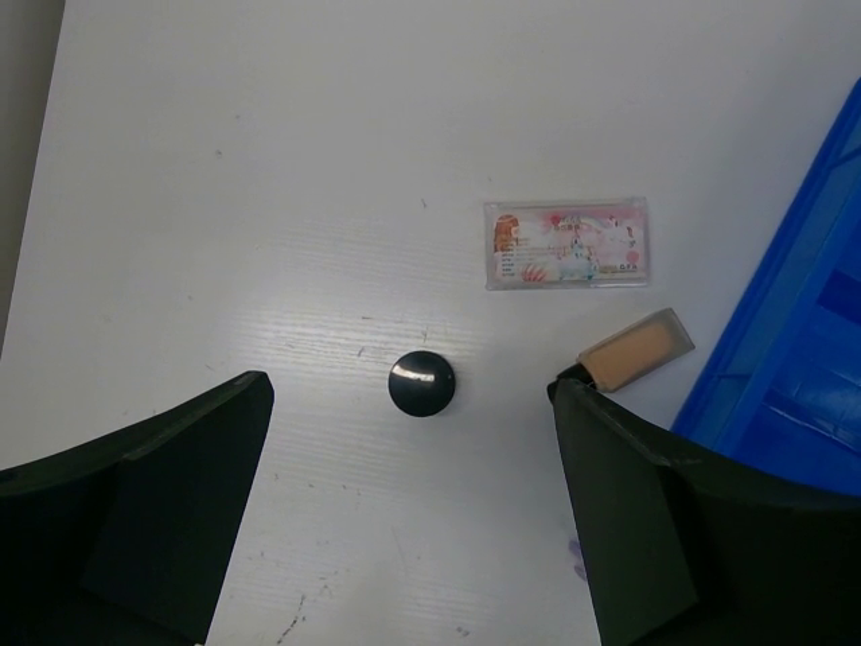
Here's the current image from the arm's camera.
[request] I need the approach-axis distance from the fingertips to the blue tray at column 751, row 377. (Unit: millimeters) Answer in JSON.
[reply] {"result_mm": 85}
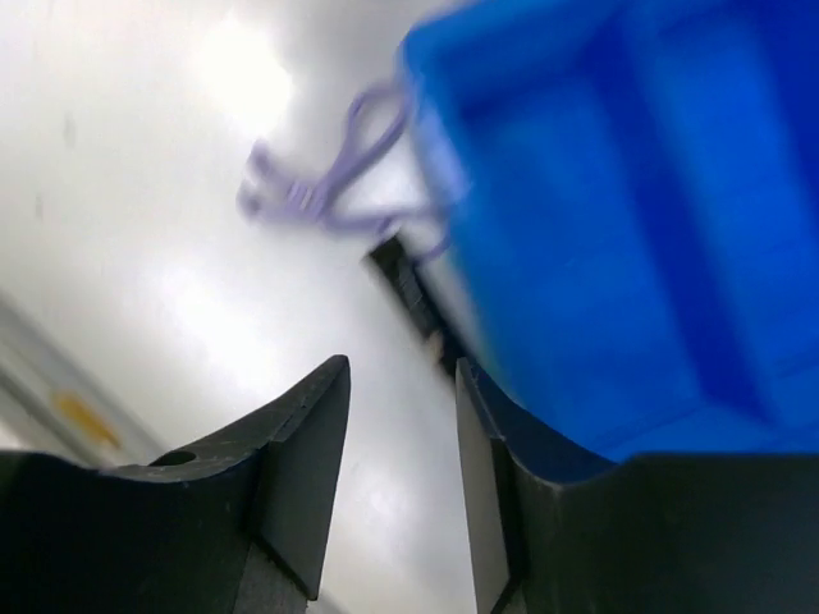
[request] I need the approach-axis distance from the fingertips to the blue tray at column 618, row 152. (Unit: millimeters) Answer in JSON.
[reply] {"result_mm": 133}
